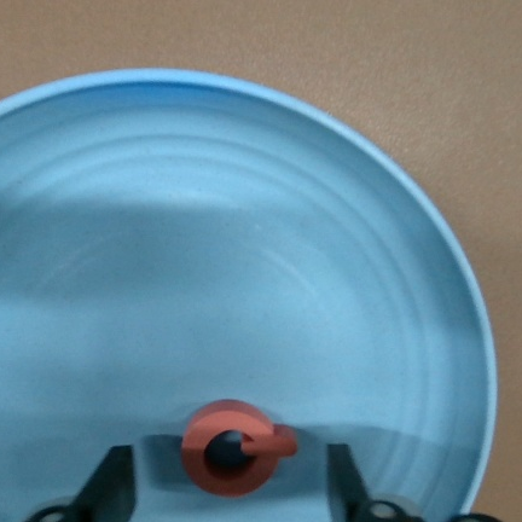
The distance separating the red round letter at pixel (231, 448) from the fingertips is 0.8 cm.
